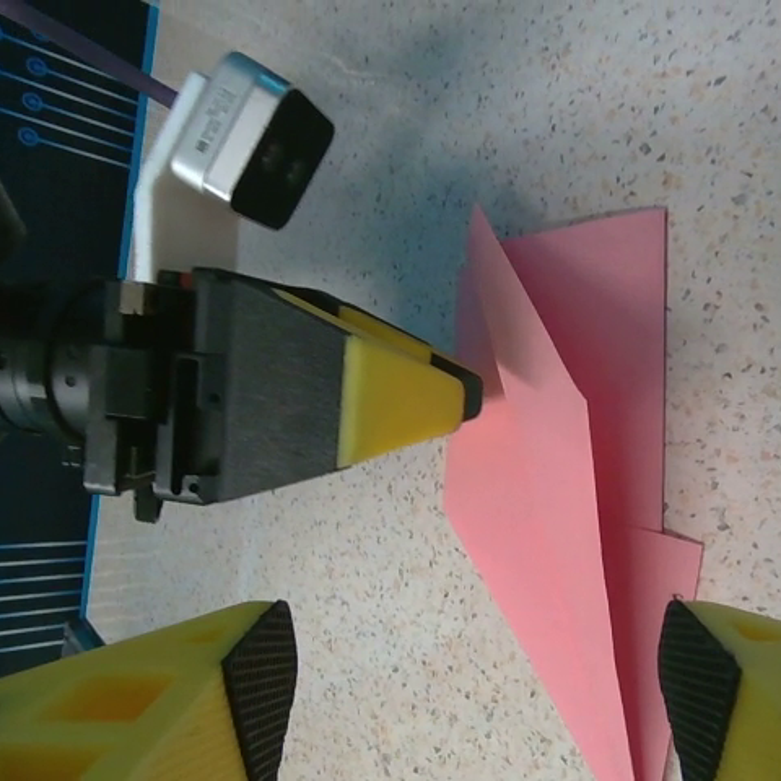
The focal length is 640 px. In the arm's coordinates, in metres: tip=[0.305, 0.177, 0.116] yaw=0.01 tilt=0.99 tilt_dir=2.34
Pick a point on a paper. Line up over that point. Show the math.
Paper: pixel (554, 497)
Going straight down, the gripper lands at: (774, 579)
Error right in the picture ~ -0.070 m
Error up in the picture ~ 0.024 m
Picture right, in the arm's axes = (cos(yaw), sin(yaw)) = (cos(0.01), sin(0.01)) = (1.000, 0.010)
Picture up, in the arm's axes = (-sin(yaw), cos(yaw)) = (-0.010, 1.000)
Move = error right * picture right + error up * picture up = -0.070 * (1.000, 0.010) + 0.024 * (-0.010, 1.000) = (-0.070, 0.023) m
Target = tip + move = (0.305, 0.177) + (-0.070, 0.023) = (0.235, 0.200) m
Distance to move = sqrt((-0.070)**2 + 0.023**2) = 0.074 m
Lined up already (within 0.02 m)? 0.074 >= 0.02, so no
